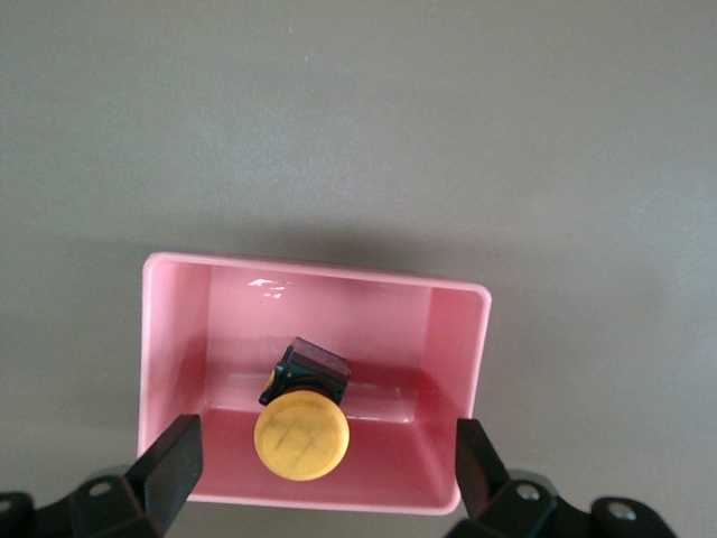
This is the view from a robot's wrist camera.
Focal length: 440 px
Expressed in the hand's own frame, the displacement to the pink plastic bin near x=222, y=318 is 68 millimetres to the left, 22 millimetres up and 89 millimetres forward.
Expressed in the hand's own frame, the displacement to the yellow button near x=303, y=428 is 13 millimetres to the left, 6 millimetres down and 12 millimetres forward.
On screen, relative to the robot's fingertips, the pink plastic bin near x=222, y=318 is higher.
